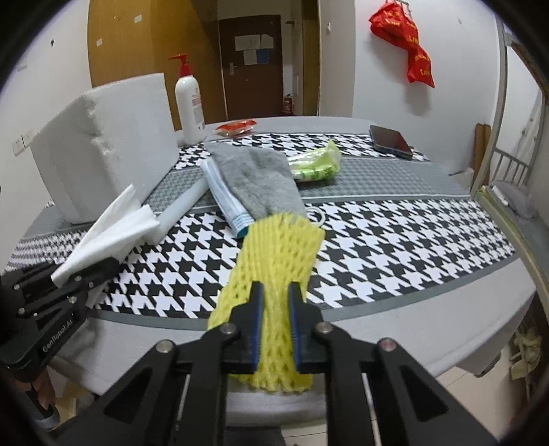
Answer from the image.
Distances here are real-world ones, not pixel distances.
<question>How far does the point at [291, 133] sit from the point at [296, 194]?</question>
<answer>About 10.0 inches.</answer>
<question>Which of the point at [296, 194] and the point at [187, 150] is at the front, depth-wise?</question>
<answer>The point at [296, 194].</answer>
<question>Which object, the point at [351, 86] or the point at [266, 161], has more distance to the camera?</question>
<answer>The point at [351, 86].</answer>
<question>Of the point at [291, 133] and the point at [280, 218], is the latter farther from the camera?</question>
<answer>No.</answer>
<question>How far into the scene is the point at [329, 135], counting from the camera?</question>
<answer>About 14.9 inches.</answer>
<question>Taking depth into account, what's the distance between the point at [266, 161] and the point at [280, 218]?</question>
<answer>About 3.4 inches.</answer>
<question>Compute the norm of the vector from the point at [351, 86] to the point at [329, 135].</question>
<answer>About 41.5 inches.</answer>
